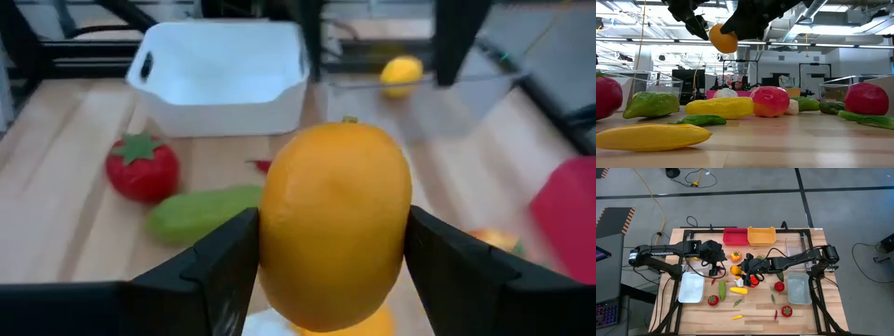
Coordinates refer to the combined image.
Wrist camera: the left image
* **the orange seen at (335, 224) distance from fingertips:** 0.02 m
